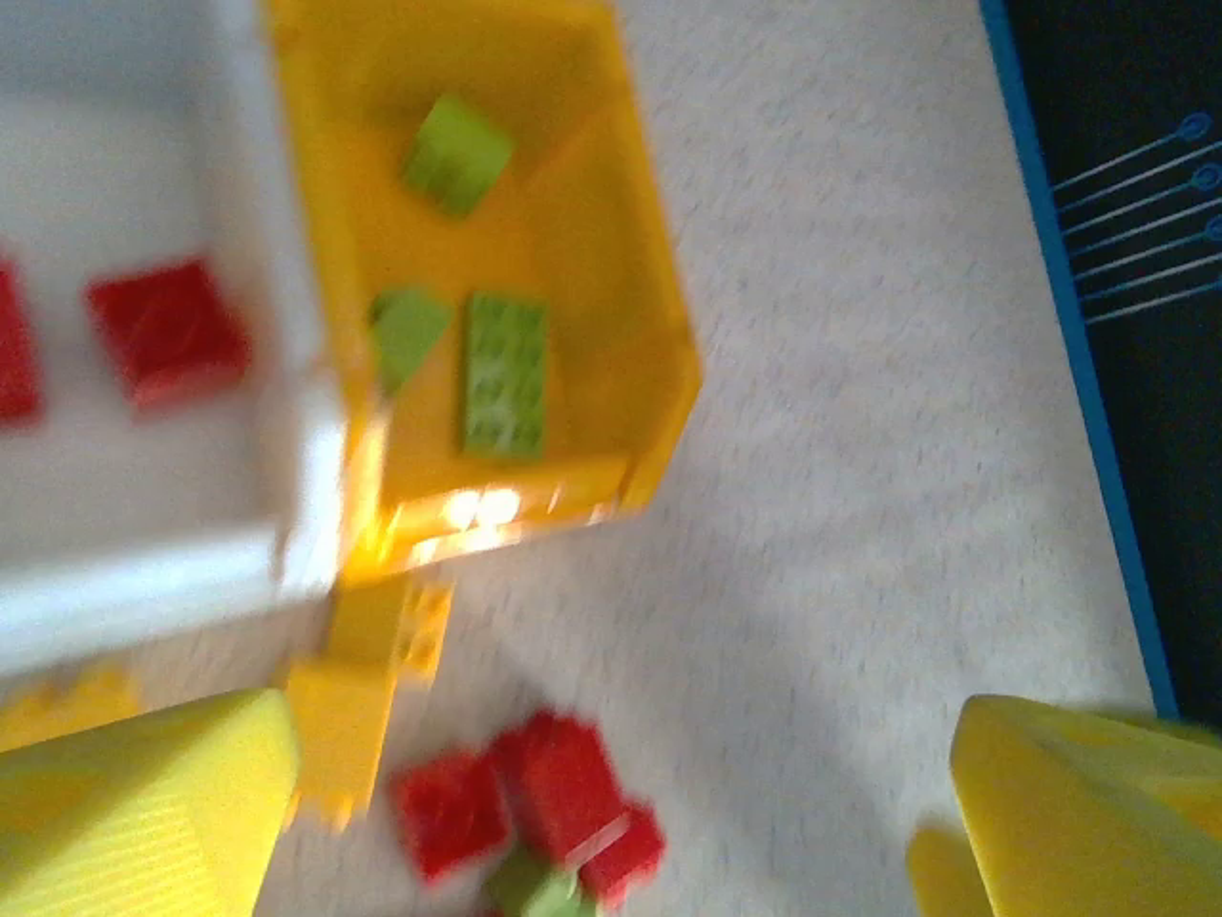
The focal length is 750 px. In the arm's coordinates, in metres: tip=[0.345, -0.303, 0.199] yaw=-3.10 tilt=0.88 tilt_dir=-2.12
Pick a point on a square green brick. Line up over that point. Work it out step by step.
Square green brick: at (461, 151)
Where the gripper would land: (333, 666)
Offset right in the picture ~ 0.026 m
Offset up in the picture ~ 0.179 m
Picture right, in the arm's axes = (cos(yaw), sin(yaw)) = (cos(-3.10), sin(-3.10)) = (-0.999, -0.042)
Picture up, in the arm's axes = (-sin(yaw), cos(yaw)) = (0.042, -0.999)
Move = offset right * picture right + offset up * picture up = 0.026 * (-0.999, -0.042) + 0.179 * (0.042, -0.999) = (-0.018, -0.180) m
New position = tip + move = (0.345, -0.303) + (-0.018, -0.180) = (0.327, -0.483) m
Distance to move = sqrt((-0.018)**2 + (-0.180)**2) = 0.181 m
Already lined up (within 0.02 m)? 0.181 >= 0.02, so no
